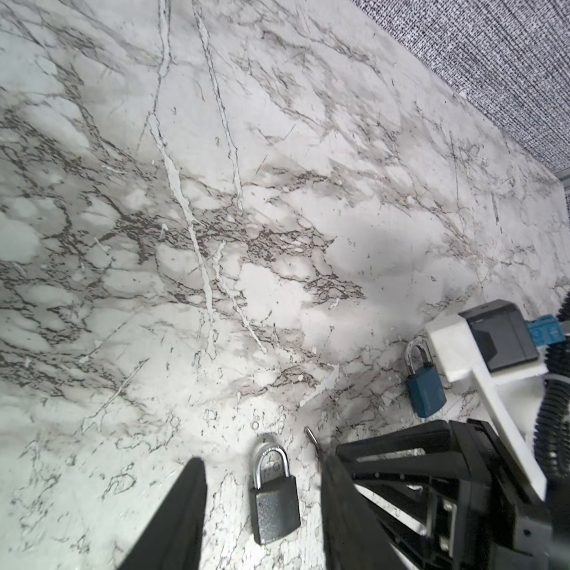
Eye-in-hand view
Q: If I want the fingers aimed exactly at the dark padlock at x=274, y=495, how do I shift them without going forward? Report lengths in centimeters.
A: right 1.0 centimeters / down 10.8 centimeters
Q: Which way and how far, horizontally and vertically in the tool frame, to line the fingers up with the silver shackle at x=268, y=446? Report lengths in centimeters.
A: right 0.6 centimeters / down 9.1 centimeters
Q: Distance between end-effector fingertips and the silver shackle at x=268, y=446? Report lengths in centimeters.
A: about 12.4 centimeters
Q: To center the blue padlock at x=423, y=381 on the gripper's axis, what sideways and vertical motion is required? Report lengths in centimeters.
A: right 14.9 centimeters / down 10.9 centimeters
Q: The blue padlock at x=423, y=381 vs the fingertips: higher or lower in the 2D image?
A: higher
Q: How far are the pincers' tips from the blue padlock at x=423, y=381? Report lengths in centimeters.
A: about 24.5 centimeters
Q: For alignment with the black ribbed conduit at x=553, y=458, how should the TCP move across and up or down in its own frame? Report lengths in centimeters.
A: right 15.8 centimeters / down 6.3 centimeters
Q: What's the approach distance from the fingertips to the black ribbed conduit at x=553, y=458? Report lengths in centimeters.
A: about 5.2 centimeters
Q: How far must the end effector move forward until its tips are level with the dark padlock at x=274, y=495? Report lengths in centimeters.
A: about 6.4 centimeters
